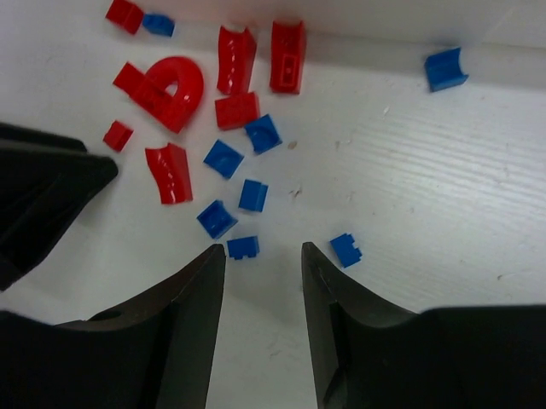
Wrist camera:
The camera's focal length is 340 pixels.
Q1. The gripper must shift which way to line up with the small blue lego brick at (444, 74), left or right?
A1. right

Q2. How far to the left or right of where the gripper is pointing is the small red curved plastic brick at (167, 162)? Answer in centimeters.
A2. 5.5 cm left

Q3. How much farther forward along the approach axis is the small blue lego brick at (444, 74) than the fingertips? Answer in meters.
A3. about 0.077 m

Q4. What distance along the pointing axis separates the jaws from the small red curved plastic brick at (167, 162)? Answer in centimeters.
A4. about 6.0 cm

